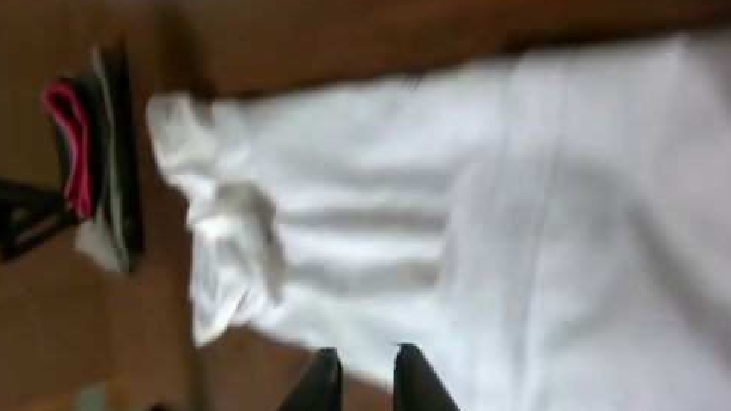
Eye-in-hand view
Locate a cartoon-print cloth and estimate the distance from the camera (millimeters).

not in view

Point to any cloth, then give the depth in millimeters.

(571, 238), 185 mm

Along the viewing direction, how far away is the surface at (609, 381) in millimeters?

about 182 mm

